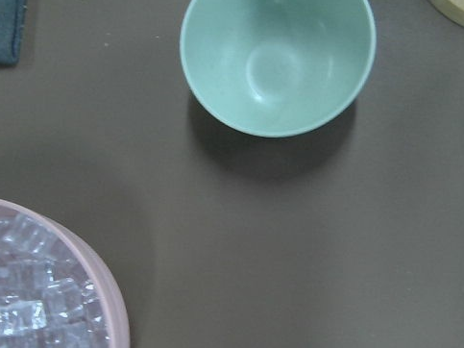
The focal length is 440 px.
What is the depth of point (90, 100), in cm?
38.3
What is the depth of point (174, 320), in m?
0.355
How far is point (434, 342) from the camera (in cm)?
32.9
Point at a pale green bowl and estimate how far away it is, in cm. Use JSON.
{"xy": [280, 37], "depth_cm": 35.9}
